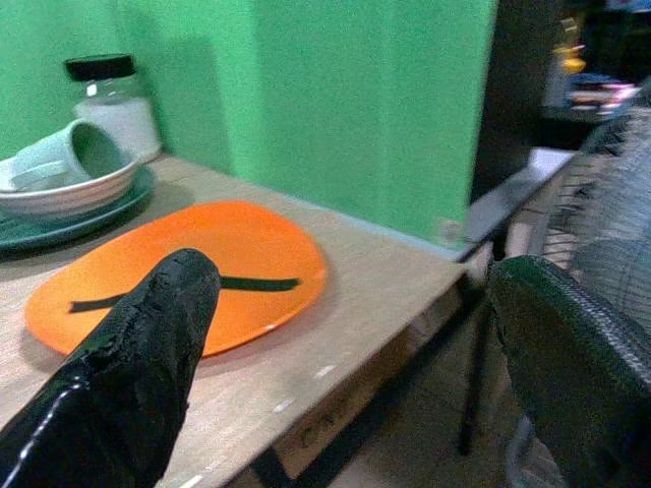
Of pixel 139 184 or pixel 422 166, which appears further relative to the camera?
pixel 139 184

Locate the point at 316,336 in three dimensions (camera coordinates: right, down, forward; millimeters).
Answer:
(-6, 63, 270)

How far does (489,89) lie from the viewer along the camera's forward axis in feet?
1.08

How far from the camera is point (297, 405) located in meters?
0.23

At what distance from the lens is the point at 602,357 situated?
0.06m

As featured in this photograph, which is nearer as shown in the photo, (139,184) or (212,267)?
(212,267)

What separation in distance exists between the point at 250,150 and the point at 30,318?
28.5cm

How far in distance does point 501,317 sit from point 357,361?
0.548 ft

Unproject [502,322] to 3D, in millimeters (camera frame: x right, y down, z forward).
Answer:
(40, 19, 94)

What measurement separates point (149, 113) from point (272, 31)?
0.30 metres

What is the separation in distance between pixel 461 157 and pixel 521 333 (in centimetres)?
25.2

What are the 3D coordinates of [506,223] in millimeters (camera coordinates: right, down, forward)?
(176, -16, 402)

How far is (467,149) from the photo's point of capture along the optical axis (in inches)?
12.19

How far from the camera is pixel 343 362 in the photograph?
25.0cm

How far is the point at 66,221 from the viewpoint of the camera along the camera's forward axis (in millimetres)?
385

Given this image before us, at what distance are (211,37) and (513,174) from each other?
0.38 meters

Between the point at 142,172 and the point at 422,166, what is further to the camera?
the point at 142,172

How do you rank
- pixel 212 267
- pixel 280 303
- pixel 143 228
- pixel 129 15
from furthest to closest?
pixel 129 15
pixel 143 228
pixel 280 303
pixel 212 267

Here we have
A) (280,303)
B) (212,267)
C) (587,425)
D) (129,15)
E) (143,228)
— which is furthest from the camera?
(129,15)

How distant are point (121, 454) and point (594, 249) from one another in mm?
337

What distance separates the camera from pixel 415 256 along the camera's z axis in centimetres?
34.6

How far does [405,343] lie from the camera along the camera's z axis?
0.28m

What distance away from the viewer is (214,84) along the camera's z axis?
0.49 m
